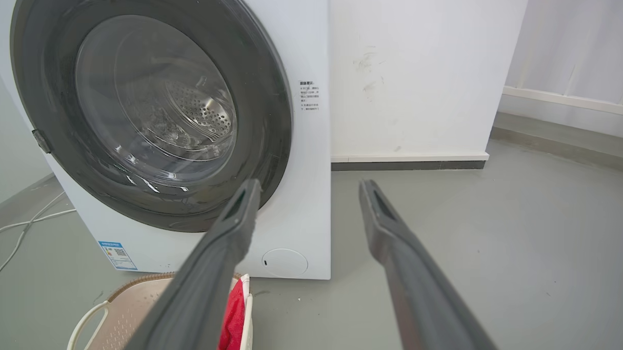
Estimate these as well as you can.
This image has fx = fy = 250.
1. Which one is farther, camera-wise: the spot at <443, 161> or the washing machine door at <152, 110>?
the spot at <443, 161>
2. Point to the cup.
not in frame
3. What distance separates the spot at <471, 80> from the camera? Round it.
around 0.94 m
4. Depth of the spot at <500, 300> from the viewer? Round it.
around 0.62 m
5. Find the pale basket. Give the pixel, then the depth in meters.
<116, 318>, 0.49 m
